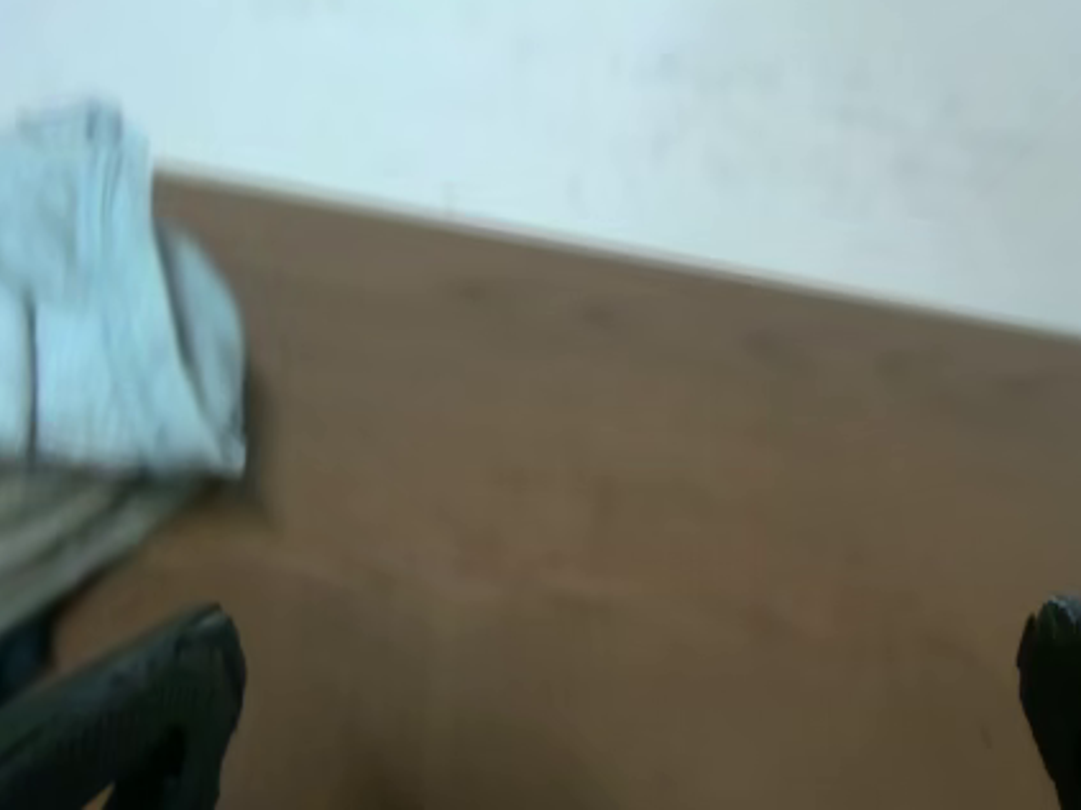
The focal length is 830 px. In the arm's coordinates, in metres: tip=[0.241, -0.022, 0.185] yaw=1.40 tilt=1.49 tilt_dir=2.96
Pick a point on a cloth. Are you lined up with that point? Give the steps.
Cloth: at (29, 328)
Going straight down, the gripper lands: below the image
Error right in the image ≈ -0.170 m
Error up in the image ≈ 0.153 m
Image right, in the arm's axes = (cos(yaw), sin(yaw)) = (cos(1.40), sin(1.40)) = (0.170, 0.985)
Image up, in the arm's axes = (-sin(yaw), cos(yaw)) = (-0.985, 0.170)
Move = error right × image right + error up × image up = -0.170 × (0.170, 0.985) + 0.153 × (-0.985, 0.170) = (-0.180, -0.141) m
Target = tip + move = (0.241, -0.022) + (-0.180, -0.141) = (0.061, -0.163) m
Length of the move = √((-0.180)² + (-0.141)²) = 0.229 m
Lined up (within 0.02 m)? 0.229 ≥ 0.02, so no
